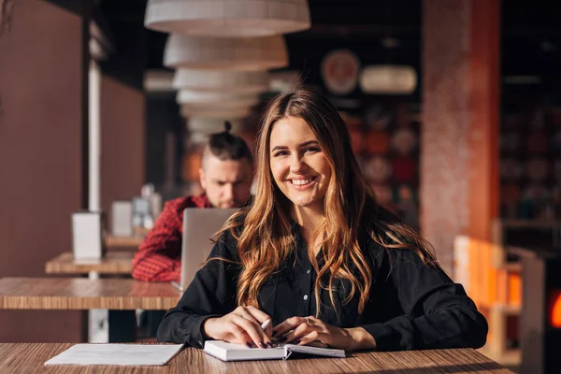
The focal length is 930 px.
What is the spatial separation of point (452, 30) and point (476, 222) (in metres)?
1.87

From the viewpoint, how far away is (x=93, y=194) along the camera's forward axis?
12172 millimetres

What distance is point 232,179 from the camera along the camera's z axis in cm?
426

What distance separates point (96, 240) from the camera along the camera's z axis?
16.7ft

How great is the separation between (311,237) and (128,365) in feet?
2.52

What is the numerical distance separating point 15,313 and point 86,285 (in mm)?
1519

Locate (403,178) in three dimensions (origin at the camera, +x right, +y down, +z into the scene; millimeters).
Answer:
(2716, -196, 20453)

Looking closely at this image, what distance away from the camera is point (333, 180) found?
2.66 metres

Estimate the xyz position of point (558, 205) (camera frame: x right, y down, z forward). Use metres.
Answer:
(4.39, 0.29, 14.62)

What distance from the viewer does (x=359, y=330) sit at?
95.0 inches

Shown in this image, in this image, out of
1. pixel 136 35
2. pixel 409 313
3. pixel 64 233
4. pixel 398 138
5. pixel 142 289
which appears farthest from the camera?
pixel 398 138

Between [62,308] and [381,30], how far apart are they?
1178 centimetres

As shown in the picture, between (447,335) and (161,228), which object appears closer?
(447,335)

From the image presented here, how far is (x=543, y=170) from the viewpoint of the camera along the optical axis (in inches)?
651

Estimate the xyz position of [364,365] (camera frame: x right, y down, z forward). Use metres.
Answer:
(0.20, 0.43, 2.23)

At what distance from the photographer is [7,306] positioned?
11.8 feet

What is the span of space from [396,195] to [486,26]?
39.8ft

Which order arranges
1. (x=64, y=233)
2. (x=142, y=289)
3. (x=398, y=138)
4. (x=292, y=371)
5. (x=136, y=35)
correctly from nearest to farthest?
(x=292, y=371) < (x=142, y=289) < (x=64, y=233) < (x=136, y=35) < (x=398, y=138)

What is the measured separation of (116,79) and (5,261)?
20.1ft

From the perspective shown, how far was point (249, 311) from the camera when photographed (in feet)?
7.64

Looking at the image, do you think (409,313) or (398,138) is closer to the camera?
(409,313)

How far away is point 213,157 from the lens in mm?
4297

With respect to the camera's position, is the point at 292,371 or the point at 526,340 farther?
the point at 526,340
